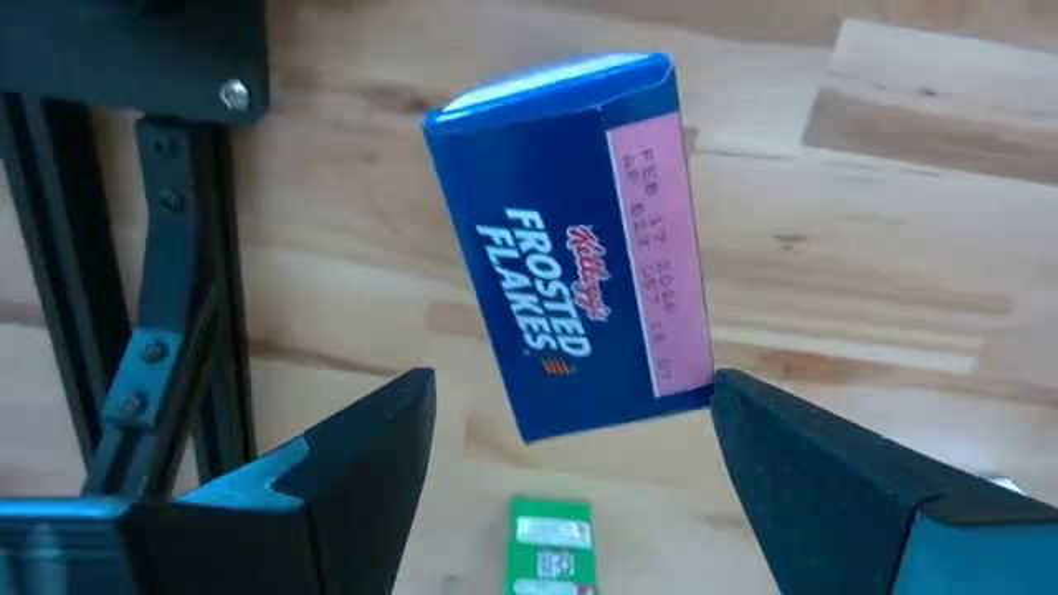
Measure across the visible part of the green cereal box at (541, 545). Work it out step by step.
Physical size ≈ 3.9 cm
Endpoints: (509, 545), (592, 545)
Apparent size = 592 - 509 = 83 px
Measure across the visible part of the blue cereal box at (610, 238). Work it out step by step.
Physical size ≈ 3.9 cm
Endpoints: (469, 266), (693, 223)
Apparent size = √((693 - 469)² + (266 - 223)²) = 228 px
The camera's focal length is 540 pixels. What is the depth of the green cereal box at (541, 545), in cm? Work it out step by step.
Distance = focal length · physical size / apparent size = 540 · 3.9 / 83 = 25.4 cm
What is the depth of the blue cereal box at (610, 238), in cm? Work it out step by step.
Distance = focal length · physical size / apparent size = 540 · 3.9 / 228 = 9.2 cm
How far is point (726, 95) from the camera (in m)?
0.20
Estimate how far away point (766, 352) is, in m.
0.24
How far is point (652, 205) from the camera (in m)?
0.09
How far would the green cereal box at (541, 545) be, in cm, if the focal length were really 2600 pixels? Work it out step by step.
Distance = focal length · physical size / apparent size = 2600 · 3.9 / 83 = 122.2 cm
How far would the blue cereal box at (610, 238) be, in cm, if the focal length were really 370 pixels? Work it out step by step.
Distance = focal length · physical size / apparent size = 370 · 3.9 / 228 = 6.3 cm
